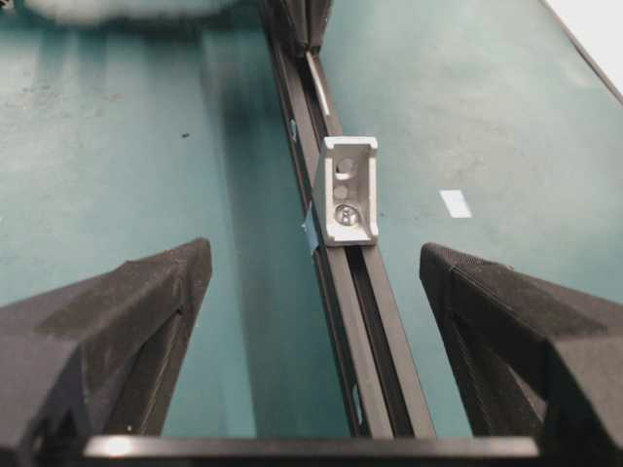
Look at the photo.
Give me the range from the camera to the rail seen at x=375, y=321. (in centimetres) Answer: 20
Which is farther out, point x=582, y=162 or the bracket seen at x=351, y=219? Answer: point x=582, y=162
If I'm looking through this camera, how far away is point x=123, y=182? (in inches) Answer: 11
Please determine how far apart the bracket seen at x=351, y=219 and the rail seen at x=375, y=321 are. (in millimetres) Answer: 39
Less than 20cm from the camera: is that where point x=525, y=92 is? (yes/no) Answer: no
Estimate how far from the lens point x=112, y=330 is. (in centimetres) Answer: 10
